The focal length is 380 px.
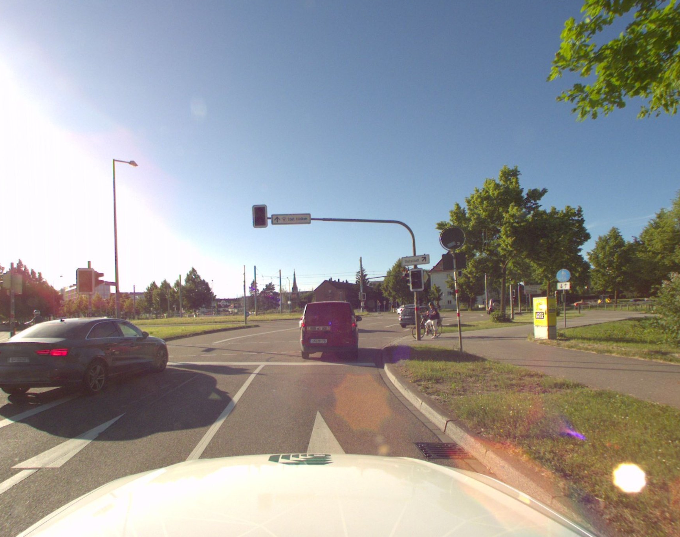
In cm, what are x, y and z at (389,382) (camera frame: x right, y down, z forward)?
(98, 234, 782)

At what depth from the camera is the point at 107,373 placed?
21.9ft

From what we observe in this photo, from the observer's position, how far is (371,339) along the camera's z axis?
17.9 metres

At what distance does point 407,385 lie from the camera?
6941mm

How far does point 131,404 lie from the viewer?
5618 mm

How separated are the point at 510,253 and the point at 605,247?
34.4m

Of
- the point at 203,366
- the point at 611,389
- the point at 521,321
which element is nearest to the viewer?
the point at 611,389

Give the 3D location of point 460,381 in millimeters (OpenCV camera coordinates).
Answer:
(2133, 2039, 7025)

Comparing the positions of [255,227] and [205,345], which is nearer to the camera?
[205,345]

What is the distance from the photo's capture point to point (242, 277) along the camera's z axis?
31.5 meters

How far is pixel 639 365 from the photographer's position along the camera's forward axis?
332 inches

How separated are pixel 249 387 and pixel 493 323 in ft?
73.2

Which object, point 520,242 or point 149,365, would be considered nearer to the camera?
point 149,365

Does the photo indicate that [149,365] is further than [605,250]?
No

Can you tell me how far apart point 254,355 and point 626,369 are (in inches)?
365

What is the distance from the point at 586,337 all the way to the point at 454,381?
8.94 metres

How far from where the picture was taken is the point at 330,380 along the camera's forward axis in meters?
7.89

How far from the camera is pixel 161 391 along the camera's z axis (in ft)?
21.7

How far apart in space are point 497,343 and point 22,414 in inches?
527

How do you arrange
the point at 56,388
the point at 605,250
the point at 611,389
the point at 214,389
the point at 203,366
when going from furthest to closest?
1. the point at 605,250
2. the point at 203,366
3. the point at 214,389
4. the point at 611,389
5. the point at 56,388

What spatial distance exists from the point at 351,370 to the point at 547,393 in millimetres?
4374

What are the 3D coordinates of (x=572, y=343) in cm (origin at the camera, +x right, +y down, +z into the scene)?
(690, 230, 1230)

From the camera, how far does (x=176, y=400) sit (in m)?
6.03
